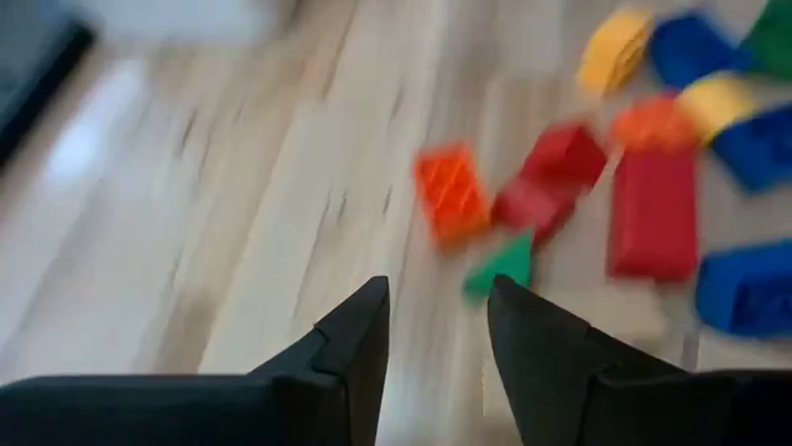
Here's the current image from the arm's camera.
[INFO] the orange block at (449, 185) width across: 3.1cm
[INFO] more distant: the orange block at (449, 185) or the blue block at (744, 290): the orange block
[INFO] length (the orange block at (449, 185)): 5.3cm
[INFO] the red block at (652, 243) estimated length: 5.9cm
